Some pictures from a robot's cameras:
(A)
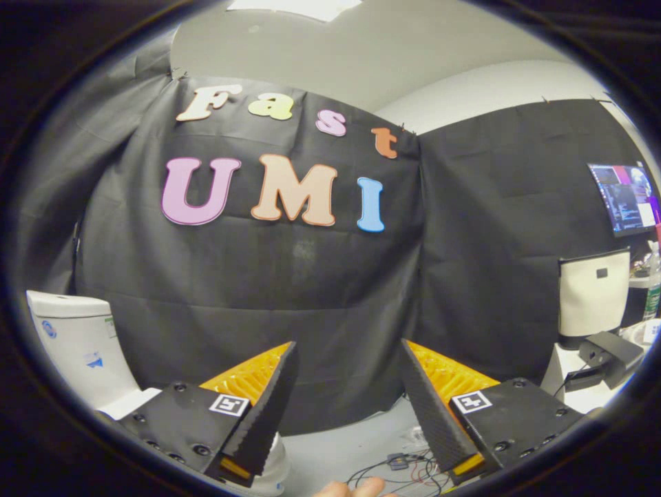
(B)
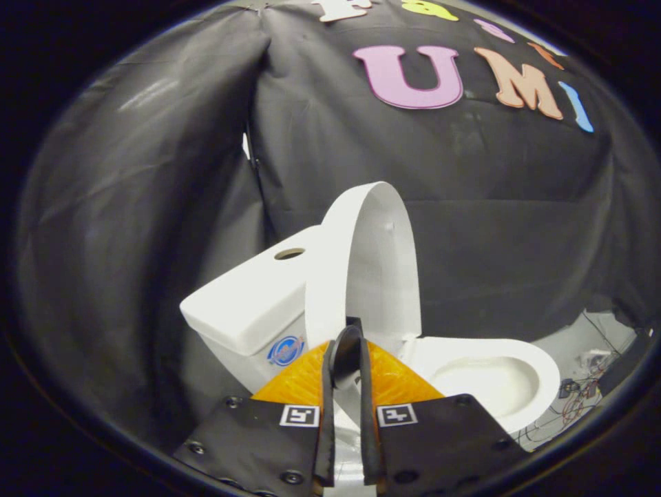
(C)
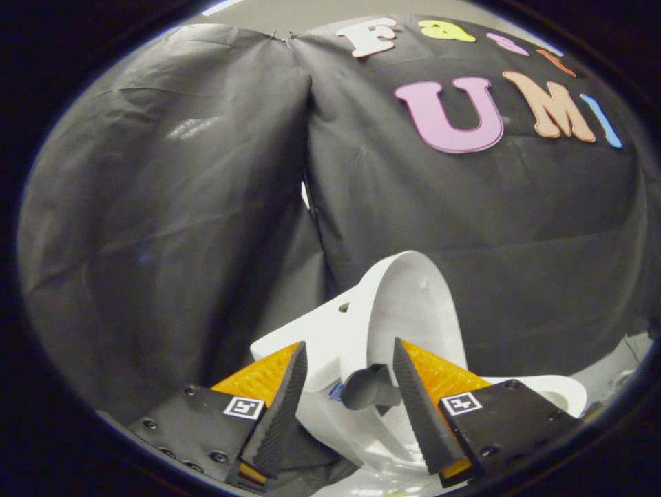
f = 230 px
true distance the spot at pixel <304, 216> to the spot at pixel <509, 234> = 23.7 inches
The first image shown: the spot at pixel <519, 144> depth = 28.9 inches
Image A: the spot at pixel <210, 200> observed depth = 28.0 inches
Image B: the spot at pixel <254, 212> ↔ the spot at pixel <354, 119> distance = 15.8 inches
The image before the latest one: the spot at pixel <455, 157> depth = 20.2 inches
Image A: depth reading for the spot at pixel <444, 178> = 43.6 inches
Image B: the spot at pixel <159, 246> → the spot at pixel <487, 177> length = 32.4 inches
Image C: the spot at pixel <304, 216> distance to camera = 26.1 inches
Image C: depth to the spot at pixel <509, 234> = 19.3 inches
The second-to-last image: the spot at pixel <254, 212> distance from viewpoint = 23.1 inches
